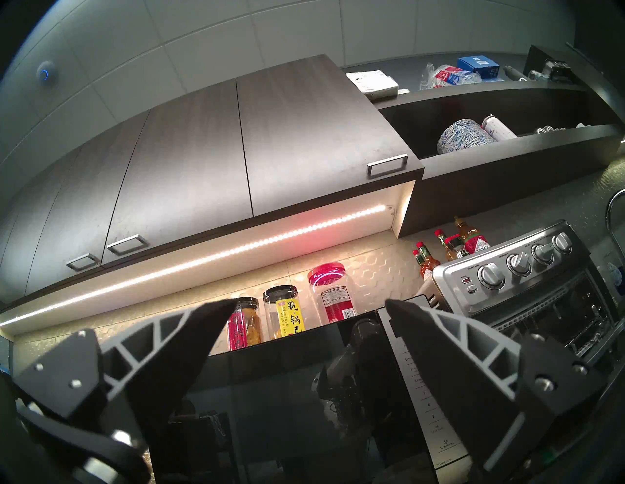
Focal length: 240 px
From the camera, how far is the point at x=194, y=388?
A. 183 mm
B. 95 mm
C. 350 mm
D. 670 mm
C. 350 mm
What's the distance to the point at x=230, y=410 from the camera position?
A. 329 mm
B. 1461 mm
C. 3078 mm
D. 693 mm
A. 329 mm
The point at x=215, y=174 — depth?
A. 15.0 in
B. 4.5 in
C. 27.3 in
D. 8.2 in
C. 27.3 in
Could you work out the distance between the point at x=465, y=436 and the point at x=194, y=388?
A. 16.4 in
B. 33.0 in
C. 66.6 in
A. 16.4 in
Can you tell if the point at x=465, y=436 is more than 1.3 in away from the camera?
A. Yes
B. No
A. Yes
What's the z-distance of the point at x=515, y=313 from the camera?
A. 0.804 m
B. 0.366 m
B. 0.366 m
